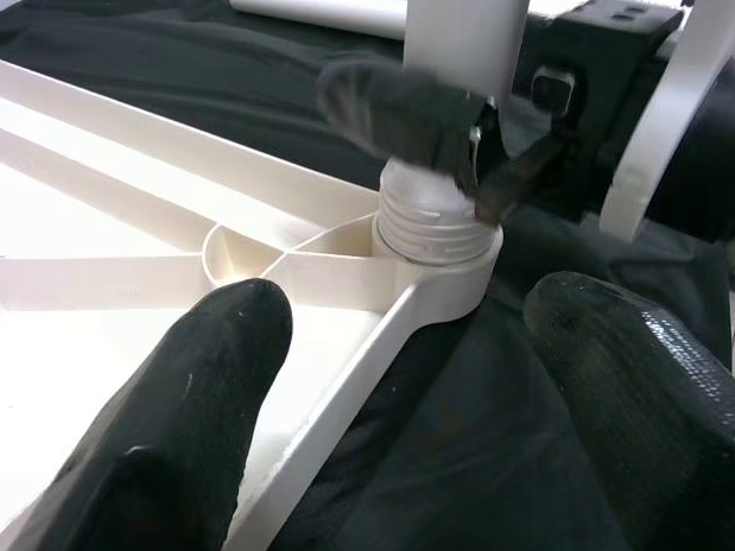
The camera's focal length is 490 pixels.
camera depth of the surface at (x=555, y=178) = 5 in
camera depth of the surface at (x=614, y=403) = 3 in
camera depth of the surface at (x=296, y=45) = 17 in
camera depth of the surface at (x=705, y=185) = 5 in
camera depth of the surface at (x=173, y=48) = 17 in
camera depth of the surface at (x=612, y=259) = 9 in
